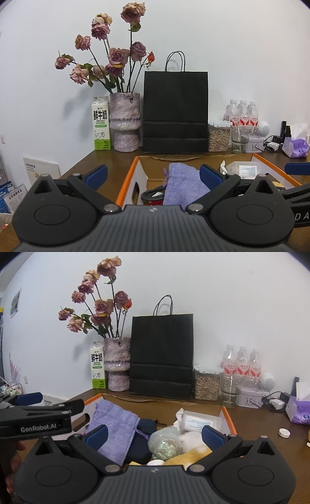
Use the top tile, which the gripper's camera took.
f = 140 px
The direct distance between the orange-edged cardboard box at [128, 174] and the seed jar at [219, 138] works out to 0.442 m.
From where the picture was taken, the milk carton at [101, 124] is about 0.591 m away.
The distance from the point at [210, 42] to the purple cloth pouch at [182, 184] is 0.677 m.
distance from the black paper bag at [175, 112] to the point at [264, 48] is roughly 0.688 m
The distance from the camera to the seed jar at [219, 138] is 0.558 m.
